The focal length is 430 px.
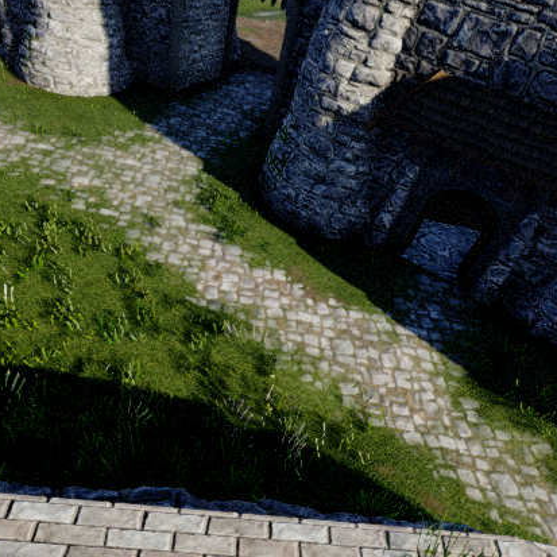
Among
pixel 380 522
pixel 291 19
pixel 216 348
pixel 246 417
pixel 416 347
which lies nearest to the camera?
pixel 380 522

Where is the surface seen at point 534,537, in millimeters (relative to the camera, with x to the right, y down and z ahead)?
(4402, 4398, 8104)

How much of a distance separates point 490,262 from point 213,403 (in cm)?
844

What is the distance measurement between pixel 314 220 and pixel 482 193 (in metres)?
4.55

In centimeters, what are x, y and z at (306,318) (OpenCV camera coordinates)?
(68, 93, 1068)

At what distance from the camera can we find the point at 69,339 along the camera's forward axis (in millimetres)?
8853

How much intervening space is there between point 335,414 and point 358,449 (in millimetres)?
818

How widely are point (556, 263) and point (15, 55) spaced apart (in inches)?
814

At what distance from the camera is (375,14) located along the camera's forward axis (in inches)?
378

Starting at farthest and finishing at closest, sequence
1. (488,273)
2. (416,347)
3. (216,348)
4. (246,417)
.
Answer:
(488,273), (416,347), (216,348), (246,417)

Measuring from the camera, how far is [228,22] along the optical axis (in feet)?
61.9

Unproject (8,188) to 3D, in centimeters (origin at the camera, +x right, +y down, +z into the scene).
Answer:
(-749, -253, 1155)

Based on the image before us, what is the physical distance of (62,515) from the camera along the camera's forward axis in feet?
8.46

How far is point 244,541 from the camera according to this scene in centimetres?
271

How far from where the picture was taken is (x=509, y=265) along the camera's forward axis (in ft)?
38.3

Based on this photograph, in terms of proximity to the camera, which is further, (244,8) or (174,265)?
(244,8)

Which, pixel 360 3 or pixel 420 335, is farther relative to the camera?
pixel 420 335

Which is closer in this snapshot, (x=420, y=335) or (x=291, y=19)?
(x=420, y=335)

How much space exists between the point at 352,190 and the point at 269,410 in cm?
679

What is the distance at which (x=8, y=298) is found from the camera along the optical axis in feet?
30.1

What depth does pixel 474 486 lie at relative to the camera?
8554 millimetres

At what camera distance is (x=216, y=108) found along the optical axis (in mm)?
18008

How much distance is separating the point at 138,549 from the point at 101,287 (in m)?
8.18
